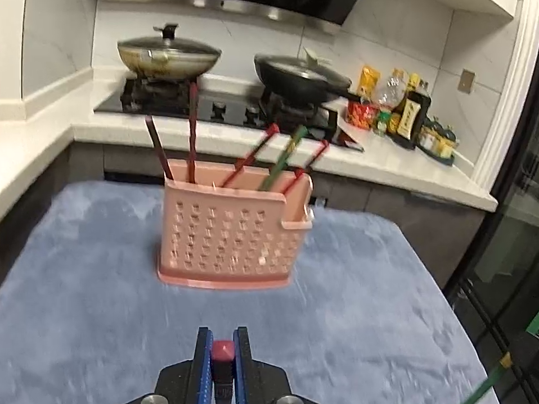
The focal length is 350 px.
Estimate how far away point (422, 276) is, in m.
0.56
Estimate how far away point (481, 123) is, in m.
0.95
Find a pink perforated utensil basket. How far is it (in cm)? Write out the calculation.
Position in the image: (223, 238)
Edge pixels: (163, 221), (306, 233)
Size in pixels = √((306 − 163)² + (233 − 221)²) = 144 px
Real size ≈ 18.0 cm
Depth = focal length × real size / size in pixels = 350 × 18.0 / 144 = 43.8 cm
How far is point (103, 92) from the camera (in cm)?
99.3
